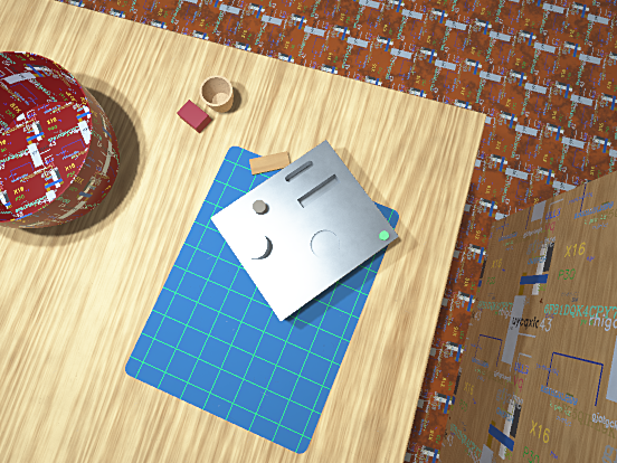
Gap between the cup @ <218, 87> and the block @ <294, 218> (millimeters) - 142 millimeters
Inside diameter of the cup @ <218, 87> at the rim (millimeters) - 45 millimeters
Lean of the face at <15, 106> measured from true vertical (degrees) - 18 deg
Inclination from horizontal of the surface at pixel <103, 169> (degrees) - 83 deg
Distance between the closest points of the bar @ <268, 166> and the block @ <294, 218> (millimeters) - 9 millimeters
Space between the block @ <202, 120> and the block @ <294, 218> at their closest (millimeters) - 143 millimeters
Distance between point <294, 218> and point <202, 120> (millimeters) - 224 millimeters
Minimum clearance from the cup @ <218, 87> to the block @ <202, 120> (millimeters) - 11 millimeters
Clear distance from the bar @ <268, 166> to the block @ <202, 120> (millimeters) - 94 millimeters
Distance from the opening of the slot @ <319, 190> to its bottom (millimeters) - 20 millimeters
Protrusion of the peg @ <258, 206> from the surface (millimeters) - 18 millimeters
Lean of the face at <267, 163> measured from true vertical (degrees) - 89 deg
